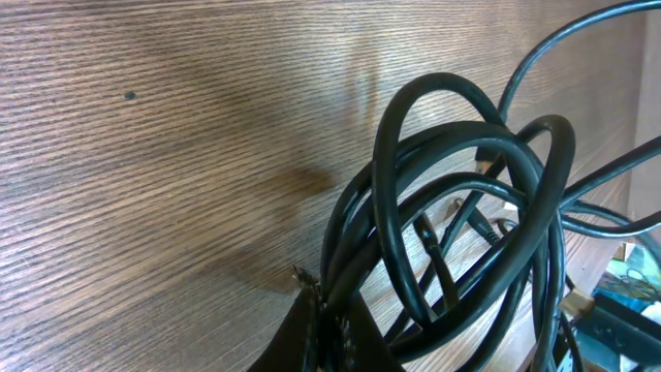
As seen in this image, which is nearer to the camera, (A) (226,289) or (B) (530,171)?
(B) (530,171)

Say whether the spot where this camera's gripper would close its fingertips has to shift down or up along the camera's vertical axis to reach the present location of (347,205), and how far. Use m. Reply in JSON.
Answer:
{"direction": "up", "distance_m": 0.028}

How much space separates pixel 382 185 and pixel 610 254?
80.9cm

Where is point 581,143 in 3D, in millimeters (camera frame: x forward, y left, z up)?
(459, -348, 61)

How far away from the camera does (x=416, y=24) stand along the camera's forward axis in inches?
8.47

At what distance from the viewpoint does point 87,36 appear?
11.2cm

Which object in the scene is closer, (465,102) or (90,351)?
(90,351)

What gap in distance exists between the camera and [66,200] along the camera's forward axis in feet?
0.38

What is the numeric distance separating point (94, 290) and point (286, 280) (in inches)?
3.32

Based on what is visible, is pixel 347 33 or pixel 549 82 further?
pixel 549 82

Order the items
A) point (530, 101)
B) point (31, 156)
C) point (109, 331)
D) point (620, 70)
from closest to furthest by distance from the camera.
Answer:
1. point (31, 156)
2. point (109, 331)
3. point (530, 101)
4. point (620, 70)

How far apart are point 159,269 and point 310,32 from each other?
0.13 meters

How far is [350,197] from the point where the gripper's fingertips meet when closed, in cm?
3.7

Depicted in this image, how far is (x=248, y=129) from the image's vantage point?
152mm

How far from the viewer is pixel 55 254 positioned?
0.374ft

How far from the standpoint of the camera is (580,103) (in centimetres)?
43.5

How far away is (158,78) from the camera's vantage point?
12.7 cm

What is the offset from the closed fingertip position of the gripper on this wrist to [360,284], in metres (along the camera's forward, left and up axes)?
(-0.004, -0.009, 0.007)

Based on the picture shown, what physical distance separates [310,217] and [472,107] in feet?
0.57

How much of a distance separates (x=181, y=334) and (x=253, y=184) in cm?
7.3

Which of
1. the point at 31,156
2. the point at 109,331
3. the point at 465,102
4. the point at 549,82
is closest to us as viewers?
the point at 31,156

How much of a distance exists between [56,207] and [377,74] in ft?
0.54

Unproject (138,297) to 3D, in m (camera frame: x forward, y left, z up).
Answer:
(0.132, 0.077, -0.044)

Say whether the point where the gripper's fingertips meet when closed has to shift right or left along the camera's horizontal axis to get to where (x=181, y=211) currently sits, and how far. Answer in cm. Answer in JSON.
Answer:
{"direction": "left", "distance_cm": 6.1}

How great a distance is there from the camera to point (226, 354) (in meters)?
0.16

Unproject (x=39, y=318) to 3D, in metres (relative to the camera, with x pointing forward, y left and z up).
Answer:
(0.114, 0.100, -0.045)

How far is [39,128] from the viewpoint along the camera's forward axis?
0.11 meters
